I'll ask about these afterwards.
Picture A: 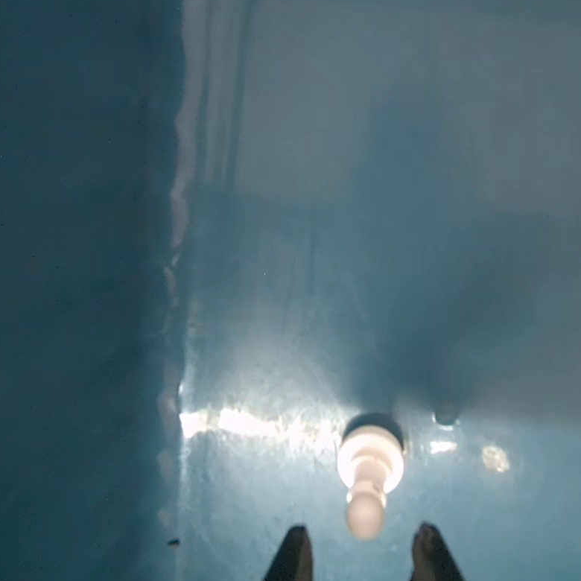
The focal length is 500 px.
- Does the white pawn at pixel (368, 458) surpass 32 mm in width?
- no
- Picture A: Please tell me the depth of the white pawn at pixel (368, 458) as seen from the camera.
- ~114 mm
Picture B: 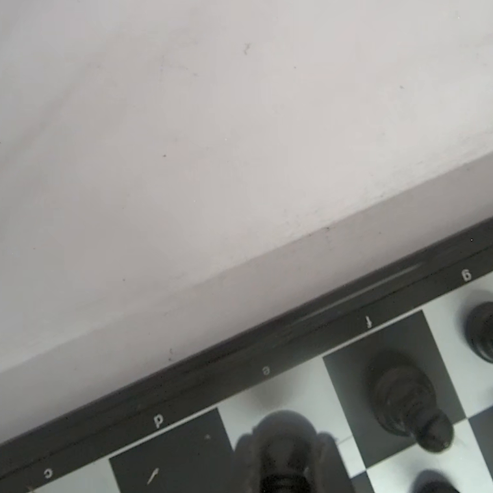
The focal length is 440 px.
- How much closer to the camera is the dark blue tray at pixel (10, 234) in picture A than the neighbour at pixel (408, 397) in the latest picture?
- 52 mm
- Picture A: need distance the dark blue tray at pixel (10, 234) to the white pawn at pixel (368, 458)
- ~81 mm
